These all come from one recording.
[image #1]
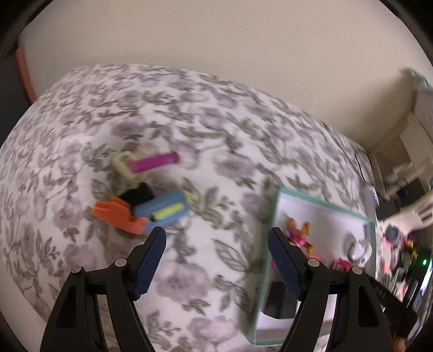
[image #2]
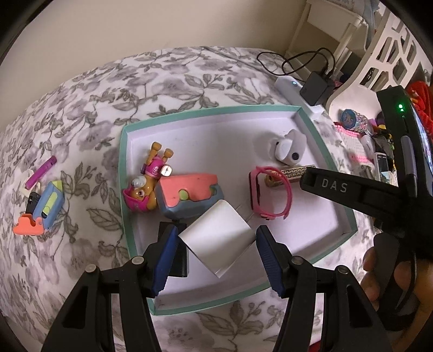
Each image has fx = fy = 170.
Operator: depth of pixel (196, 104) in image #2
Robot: About 254 mm.
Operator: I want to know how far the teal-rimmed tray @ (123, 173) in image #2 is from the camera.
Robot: The teal-rimmed tray @ (123, 173) in image #2 sits about 175 mm away.
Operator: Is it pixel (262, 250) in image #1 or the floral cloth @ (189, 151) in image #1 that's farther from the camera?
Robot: The floral cloth @ (189, 151) in image #1 is further away.
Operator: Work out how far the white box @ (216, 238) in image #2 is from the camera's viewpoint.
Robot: It's 108 mm away.
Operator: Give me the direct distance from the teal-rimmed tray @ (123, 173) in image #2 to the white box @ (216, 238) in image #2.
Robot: Looks like 138 mm.
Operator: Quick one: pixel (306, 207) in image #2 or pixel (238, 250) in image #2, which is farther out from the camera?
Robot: Probably pixel (306, 207) in image #2.
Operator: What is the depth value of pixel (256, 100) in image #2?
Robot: 277 mm.
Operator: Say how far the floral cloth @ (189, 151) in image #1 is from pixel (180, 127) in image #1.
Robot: That's roughly 59 mm.
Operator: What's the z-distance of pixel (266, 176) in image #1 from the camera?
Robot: Approximately 278 mm.
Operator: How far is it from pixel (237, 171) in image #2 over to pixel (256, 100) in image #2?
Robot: 162 mm or so.
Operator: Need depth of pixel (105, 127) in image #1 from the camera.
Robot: That's 255 mm.
